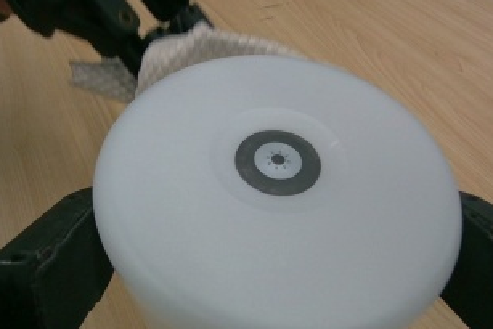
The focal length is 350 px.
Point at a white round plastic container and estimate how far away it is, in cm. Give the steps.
Pixel: (278, 211)
Opposite edges: (95, 213), (460, 213)
Apparent span = 460 - 95 = 365 px
Real span: about 6.9 cm
Depth = focal length * real span / apparent span = 350 * 6.9 / 365 = 6.6 cm
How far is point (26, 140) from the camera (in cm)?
24.0
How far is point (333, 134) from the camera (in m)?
0.076
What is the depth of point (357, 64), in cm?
30.7
